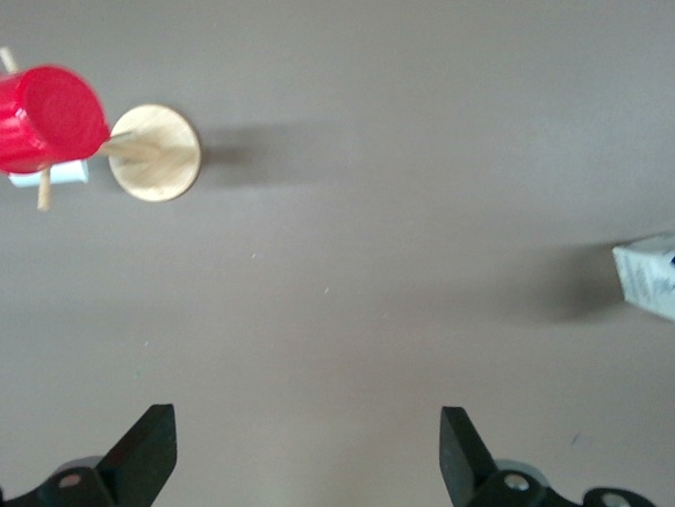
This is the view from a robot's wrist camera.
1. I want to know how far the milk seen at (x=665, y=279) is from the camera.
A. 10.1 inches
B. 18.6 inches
B
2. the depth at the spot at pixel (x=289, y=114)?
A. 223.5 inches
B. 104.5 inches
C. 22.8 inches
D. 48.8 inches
C
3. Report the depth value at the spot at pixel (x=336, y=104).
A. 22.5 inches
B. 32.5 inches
A
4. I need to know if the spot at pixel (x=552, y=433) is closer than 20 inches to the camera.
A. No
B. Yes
A
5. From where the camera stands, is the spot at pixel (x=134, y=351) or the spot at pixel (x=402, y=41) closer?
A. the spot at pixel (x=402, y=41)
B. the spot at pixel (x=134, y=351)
A
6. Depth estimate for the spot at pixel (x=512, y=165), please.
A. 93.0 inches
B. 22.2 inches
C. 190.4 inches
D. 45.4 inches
B
